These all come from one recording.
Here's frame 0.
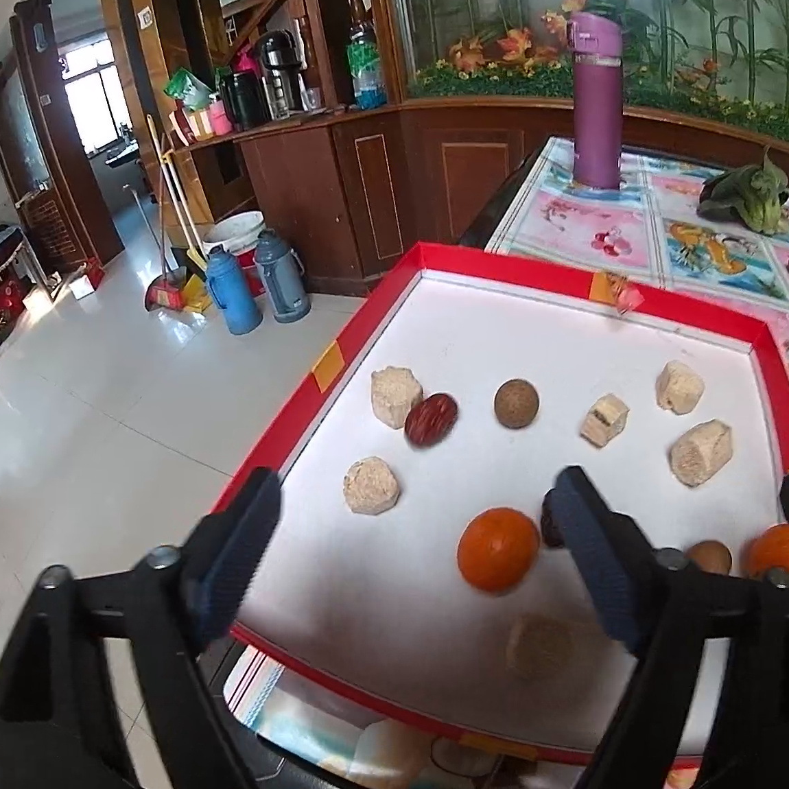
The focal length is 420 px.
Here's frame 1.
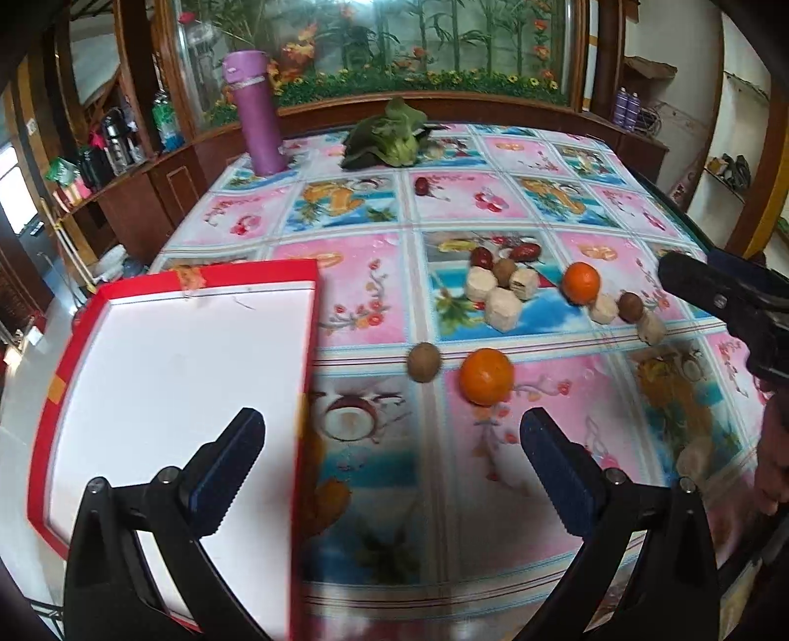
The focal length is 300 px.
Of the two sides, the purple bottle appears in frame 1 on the left.
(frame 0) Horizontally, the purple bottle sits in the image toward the right.
